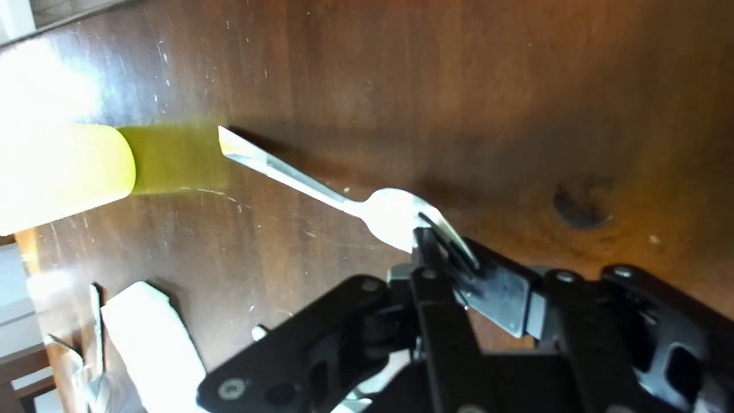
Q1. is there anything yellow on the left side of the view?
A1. Yes, there's a yellow object with a rounded end on the left.

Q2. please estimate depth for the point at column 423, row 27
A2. 171 mm from the camera.

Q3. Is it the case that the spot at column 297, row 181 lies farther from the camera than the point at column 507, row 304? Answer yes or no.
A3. Yes.

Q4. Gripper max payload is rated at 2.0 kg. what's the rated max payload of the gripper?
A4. The gripper's rated max payload is 2.0 kg.

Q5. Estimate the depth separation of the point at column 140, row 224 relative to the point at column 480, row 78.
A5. I'd say 186 mm.

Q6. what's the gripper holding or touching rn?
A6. It's at the tined end of a shiny silver fork.

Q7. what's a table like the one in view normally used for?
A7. Eating or working at

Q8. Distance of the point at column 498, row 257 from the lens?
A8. I'd estimate 136 mm.

